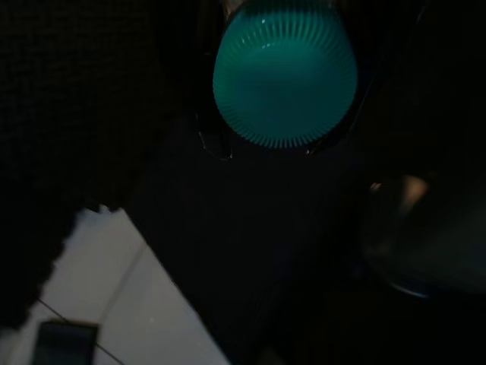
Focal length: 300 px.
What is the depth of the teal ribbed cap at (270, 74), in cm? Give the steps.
True size ≈ 3.2 cm
Endpoints: (213, 74), (357, 74)
Apparent size = 357 − 213 = 144 px
Distance = focal length × true size / apparent size = 300 × 3.2 / 144 = 6.7 cm
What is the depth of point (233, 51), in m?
0.062
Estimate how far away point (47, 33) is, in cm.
48.5
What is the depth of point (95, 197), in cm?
66.8
